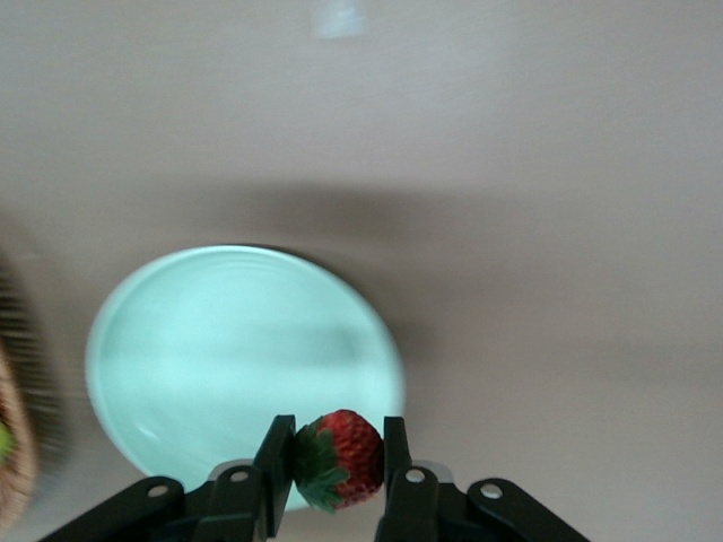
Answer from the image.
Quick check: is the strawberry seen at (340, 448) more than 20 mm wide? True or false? true
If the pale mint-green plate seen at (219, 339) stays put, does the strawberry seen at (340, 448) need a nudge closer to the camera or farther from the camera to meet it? farther
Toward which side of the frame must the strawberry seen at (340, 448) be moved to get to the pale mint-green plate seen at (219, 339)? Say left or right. left
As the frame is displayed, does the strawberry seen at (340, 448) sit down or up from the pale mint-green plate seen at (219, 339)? down
